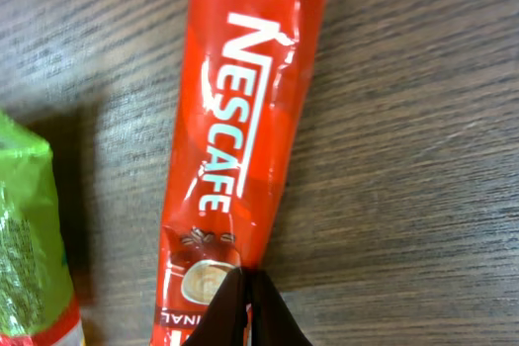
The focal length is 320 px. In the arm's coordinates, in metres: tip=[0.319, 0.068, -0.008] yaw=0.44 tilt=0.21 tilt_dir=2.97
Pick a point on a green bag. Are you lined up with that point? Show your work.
Green bag: at (4, 288)
Going straight down, the gripper lands at: (250, 275)
Error right in the picture: about -0.070 m
Error up in the picture: about 0.000 m
Picture right, in the arm's axes = (cos(yaw), sin(yaw)) = (cos(0.44), sin(0.44)) = (0.905, 0.426)
Picture up, in the arm's axes = (-sin(yaw), cos(yaw)) = (-0.426, 0.905)
Move = error right * picture right + error up * picture up = -0.070 * (0.905, 0.426) + 0.000 * (-0.426, 0.905) = (-0.063, -0.030) m
New position = tip + move = (0.319, 0.068) + (-0.063, -0.030) = (0.256, 0.038) m
Distance to move = sqrt((-0.063)^2 + (-0.030)^2) = 0.070 m
Lined up (within 0.02 m)? 0.070 >= 0.02, so no
